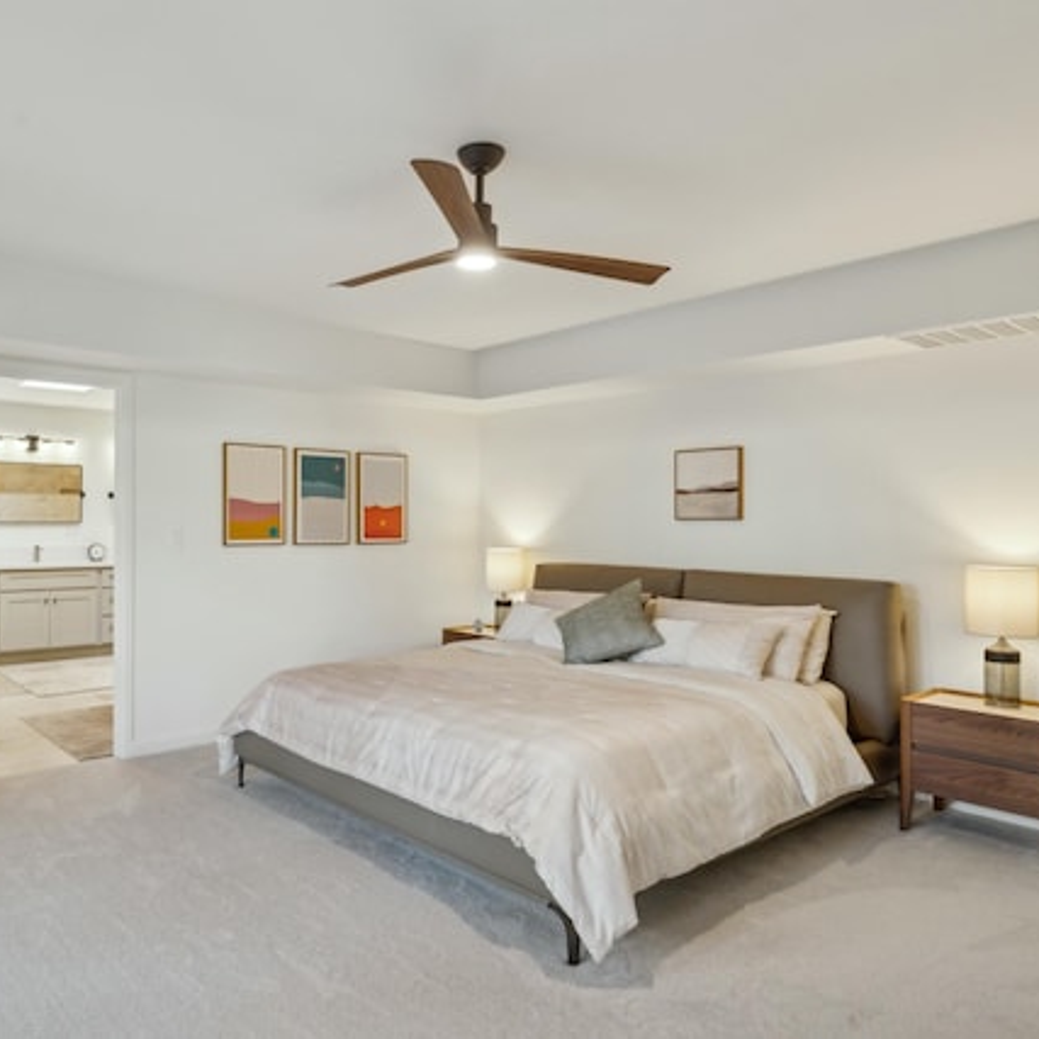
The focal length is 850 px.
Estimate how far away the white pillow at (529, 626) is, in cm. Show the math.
Edge pixels: (497, 630), (557, 630)
Actual size ≈ 37.0 cm
Size in the image = 557 - 497 = 60 px
Depth = focal length * actual size / size in the image = 850 * 37.0 / 60 = 524.2 cm
